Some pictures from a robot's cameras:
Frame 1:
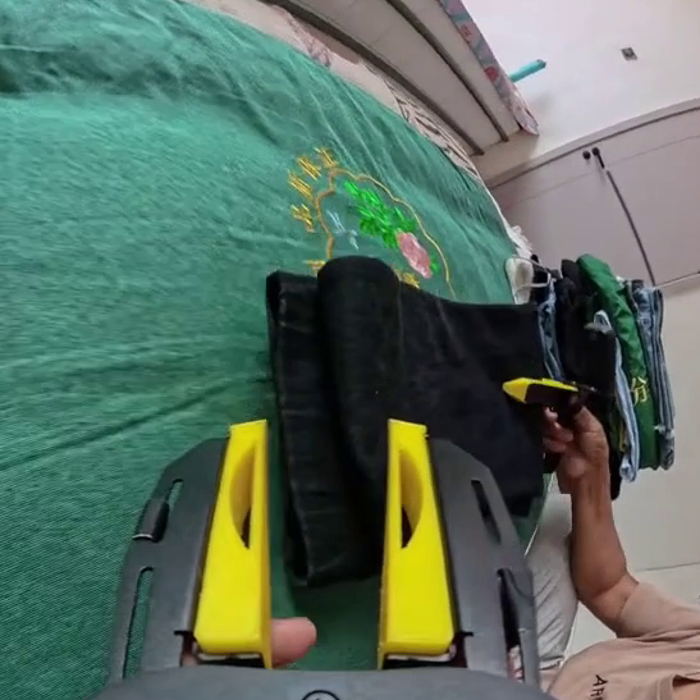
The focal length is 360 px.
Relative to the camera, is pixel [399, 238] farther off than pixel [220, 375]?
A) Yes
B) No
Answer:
A
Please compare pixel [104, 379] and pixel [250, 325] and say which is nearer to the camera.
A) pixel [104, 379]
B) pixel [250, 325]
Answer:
A
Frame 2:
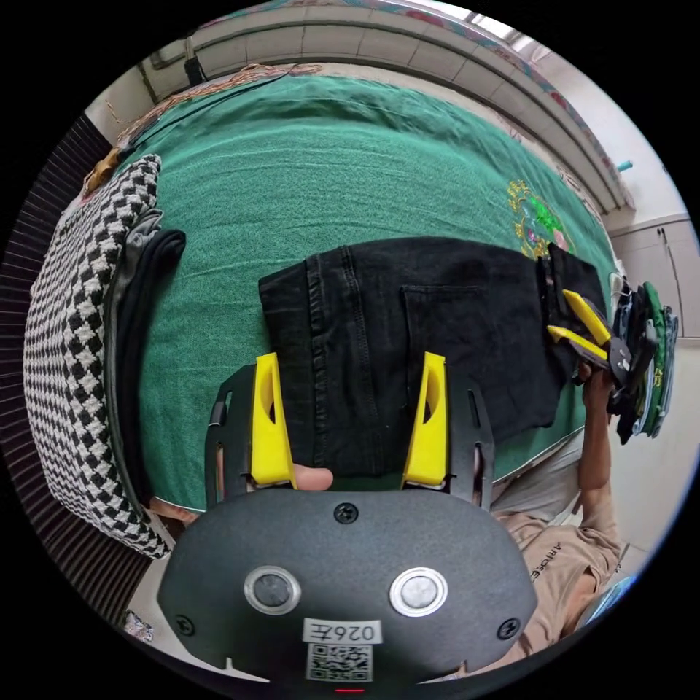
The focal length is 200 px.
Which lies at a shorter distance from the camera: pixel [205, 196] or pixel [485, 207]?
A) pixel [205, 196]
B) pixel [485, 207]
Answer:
A
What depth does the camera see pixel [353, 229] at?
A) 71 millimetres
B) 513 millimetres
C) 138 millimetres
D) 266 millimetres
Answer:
D
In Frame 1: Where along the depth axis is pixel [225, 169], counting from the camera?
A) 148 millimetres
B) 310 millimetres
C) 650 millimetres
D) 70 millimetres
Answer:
B
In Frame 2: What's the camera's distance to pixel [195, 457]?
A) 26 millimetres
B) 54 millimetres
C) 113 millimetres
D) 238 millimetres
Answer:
D
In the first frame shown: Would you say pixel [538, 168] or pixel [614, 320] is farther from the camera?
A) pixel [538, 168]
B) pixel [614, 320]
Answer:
A
